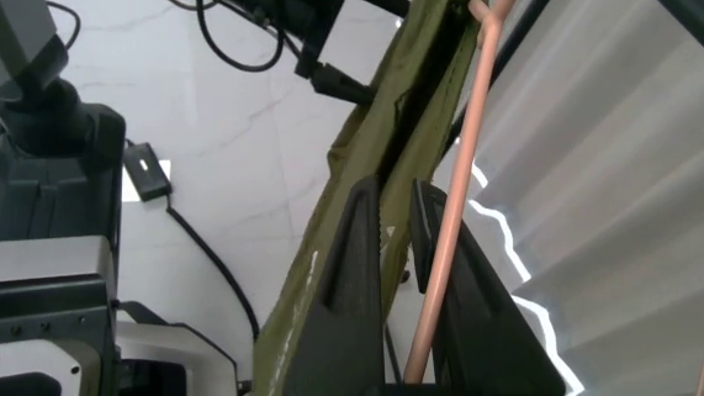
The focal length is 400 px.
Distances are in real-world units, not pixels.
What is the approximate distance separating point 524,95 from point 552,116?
0.665 ft

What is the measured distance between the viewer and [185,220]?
127.3 cm

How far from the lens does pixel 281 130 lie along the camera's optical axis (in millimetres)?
1585

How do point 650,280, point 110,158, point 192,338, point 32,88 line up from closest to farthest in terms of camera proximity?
point 32,88 < point 110,158 < point 192,338 < point 650,280

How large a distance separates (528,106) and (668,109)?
49.1cm

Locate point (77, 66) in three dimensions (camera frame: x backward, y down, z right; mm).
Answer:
(-1503, -492, -1025)

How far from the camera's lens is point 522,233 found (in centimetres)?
148.5

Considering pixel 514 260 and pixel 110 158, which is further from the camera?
pixel 514 260

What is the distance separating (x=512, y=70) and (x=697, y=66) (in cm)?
63.9

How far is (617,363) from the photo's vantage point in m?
1.112

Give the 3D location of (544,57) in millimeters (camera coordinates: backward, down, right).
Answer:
(-1335, -479, 655)

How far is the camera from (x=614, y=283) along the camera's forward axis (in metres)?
1.126

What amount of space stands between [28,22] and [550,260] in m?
1.430

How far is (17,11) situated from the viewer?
38.2 centimetres

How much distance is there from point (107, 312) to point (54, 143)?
21.9 centimetres

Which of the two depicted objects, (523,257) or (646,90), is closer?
(646,90)

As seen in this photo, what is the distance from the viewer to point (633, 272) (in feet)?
3.520

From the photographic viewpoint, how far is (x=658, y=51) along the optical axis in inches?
38.31

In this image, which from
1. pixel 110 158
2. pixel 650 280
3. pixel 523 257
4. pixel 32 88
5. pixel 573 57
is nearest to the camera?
pixel 32 88

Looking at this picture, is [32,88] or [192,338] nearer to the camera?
[32,88]

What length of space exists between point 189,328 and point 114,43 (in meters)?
1.307

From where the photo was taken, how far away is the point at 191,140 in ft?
4.770

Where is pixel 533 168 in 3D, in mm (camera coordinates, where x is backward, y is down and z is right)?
(-1396, -106, 645)
